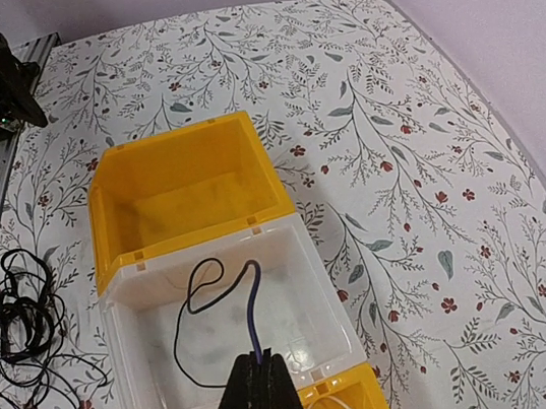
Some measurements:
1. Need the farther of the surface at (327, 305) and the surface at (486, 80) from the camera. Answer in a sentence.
The farther one is the surface at (486, 80).
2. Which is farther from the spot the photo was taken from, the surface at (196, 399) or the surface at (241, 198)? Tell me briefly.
The surface at (241, 198), by depth.
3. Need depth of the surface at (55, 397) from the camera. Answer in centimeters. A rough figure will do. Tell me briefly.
Looks like 24cm.
